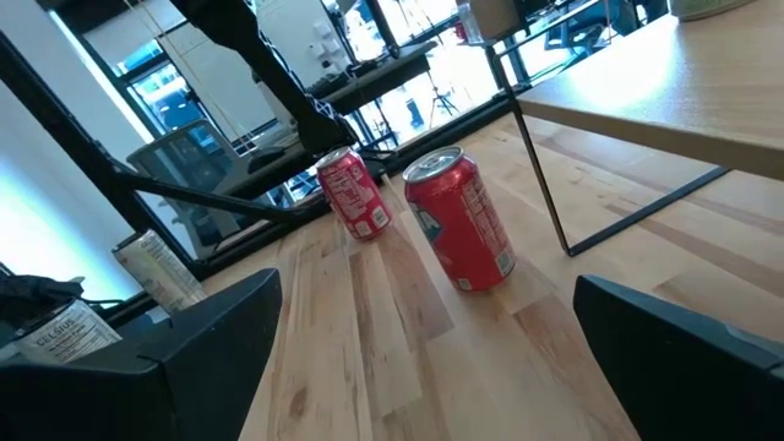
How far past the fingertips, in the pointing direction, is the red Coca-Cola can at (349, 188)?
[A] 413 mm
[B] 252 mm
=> [A]
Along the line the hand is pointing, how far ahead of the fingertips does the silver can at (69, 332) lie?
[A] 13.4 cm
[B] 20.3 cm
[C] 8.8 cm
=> [B]
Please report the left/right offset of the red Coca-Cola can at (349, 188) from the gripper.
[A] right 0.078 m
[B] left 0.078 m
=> [B]
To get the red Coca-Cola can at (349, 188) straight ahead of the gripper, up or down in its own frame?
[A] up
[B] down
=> [B]
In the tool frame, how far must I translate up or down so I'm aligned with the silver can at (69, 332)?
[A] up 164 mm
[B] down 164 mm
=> [B]
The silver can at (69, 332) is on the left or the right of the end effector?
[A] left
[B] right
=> [A]
